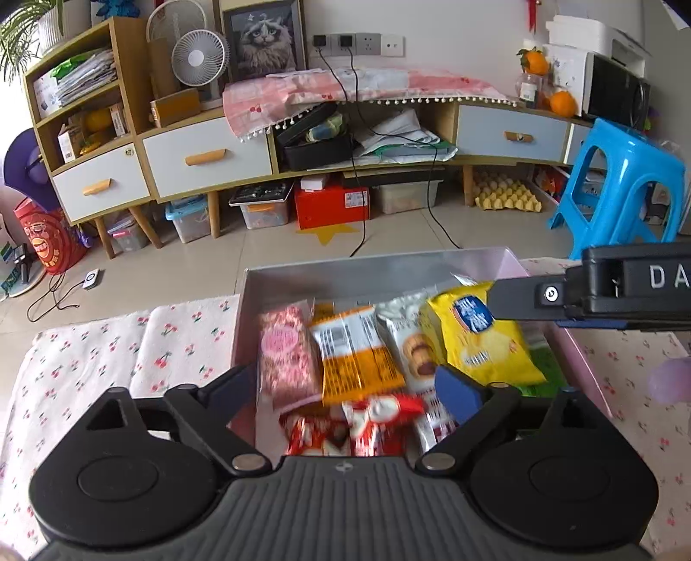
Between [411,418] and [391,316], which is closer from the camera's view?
[411,418]

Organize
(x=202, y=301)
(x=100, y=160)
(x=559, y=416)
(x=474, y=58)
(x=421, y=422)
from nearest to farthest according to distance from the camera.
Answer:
(x=559, y=416) → (x=421, y=422) → (x=202, y=301) → (x=100, y=160) → (x=474, y=58)

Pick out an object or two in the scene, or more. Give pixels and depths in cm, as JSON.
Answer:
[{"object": "box", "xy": [302, 275], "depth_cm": 27.3}, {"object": "red packet", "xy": [380, 409], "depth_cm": 17.5}]

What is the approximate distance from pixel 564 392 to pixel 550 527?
0.191 ft

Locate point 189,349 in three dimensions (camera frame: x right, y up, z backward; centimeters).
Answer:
(-13.5, -5.0, -25.8)

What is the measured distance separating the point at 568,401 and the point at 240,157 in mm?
894

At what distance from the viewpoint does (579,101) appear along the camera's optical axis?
72.3 cm

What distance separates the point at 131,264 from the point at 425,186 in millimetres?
1008

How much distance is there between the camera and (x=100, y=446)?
0.05m

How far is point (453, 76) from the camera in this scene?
0.77 metres

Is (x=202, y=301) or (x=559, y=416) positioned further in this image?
(x=202, y=301)

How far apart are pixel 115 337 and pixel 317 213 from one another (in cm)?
75.4

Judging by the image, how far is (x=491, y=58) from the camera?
859 millimetres

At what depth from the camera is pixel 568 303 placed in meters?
0.09

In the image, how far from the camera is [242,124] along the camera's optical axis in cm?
72.4

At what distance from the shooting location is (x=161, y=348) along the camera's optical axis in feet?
0.85

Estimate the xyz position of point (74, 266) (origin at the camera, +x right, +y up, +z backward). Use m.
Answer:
(-1.057, 0.106, -0.936)

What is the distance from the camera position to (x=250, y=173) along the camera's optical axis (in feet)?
2.74
